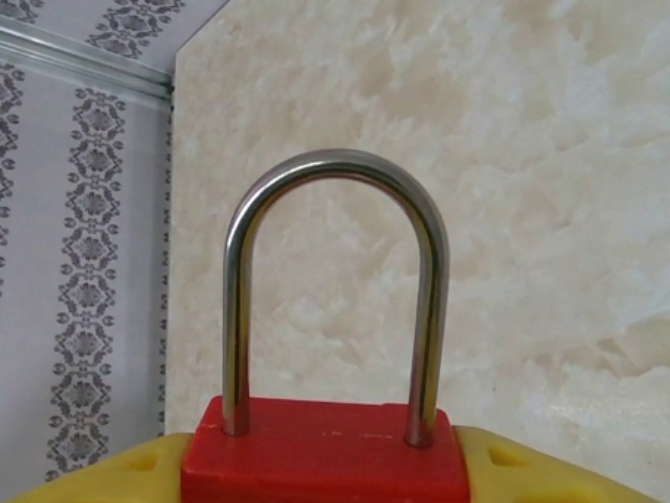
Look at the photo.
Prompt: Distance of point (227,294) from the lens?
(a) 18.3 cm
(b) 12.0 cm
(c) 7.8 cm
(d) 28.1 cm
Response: c

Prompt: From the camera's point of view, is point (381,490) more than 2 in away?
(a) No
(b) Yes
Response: b

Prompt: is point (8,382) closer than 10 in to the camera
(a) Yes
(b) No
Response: b

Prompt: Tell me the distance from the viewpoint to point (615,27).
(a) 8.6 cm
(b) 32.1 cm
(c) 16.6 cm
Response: b

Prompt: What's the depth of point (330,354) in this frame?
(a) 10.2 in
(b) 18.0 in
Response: b

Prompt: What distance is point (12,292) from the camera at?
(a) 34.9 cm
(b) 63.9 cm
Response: b

